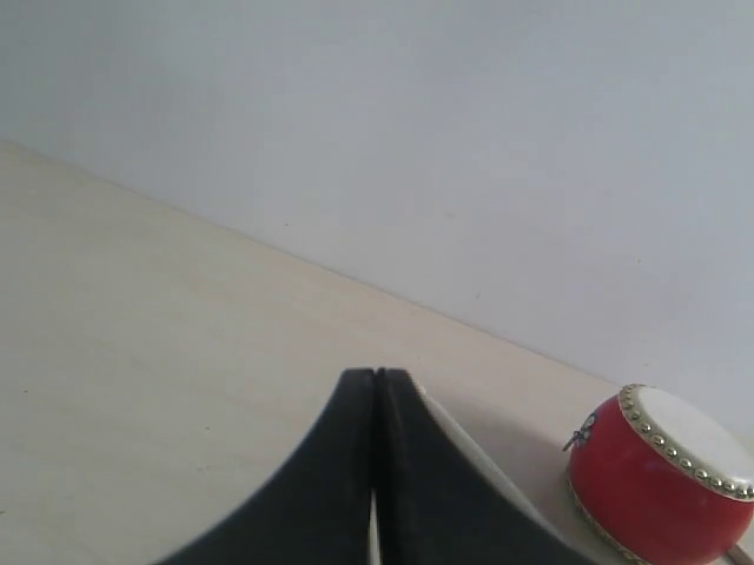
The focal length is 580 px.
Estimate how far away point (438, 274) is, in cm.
71.2
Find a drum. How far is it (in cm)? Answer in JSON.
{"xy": [659, 489], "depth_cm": 44.1}
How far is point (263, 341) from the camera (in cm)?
51.7
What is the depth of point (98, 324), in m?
0.450
